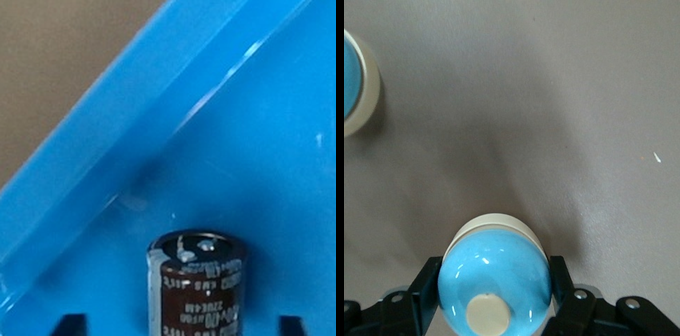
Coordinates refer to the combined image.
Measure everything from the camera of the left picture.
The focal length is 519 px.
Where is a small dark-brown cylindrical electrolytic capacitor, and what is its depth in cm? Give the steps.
Pixel: (196, 315)
Endpoints: (148, 318), (240, 318)
Size in the image = 240 − 148 = 92 px
Physical size ≈ 2.7 cm
Depth = focal length × physical size / size in the image = 519 × 2.7 / 92 = 15.2 cm
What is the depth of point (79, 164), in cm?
13.6
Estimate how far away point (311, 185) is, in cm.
15.8
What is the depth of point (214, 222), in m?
0.165
